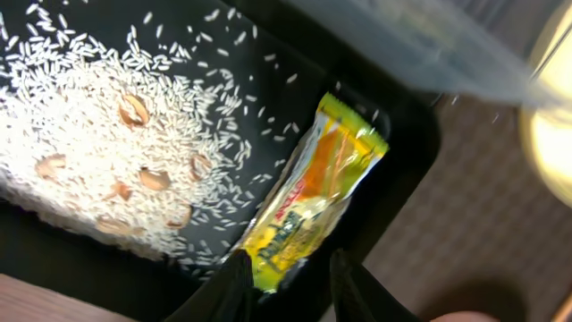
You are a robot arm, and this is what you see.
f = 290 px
**Distance, the wrapper near [315, 197] to the rice near [85, 142]? Tell me briefly.**
Somewhere around 147 mm.

**Please verify whether the lens is less than 300 mm from the wrapper near [315, 197]. (Y/N)**
Y

**I'm trying to tell which is farther from the camera, pixel [96, 144] or pixel [537, 97]. Tell me briefly.**
Probably pixel [537, 97].

**What's the range from the camera to the rice near [85, 142]? Tell me briefly.**
It's 173 mm away.

**need distance pixel [550, 81] to pixel [274, 187]
Tell me briefly.**
Estimated: 207 mm.

**Camera distance of pixel [29, 114]? Tell me briefly.**
About 166 mm from the camera.

**How much more distant than pixel [132, 97] is pixel [168, 253]? Tell me briefly.**
Something like 30 mm.

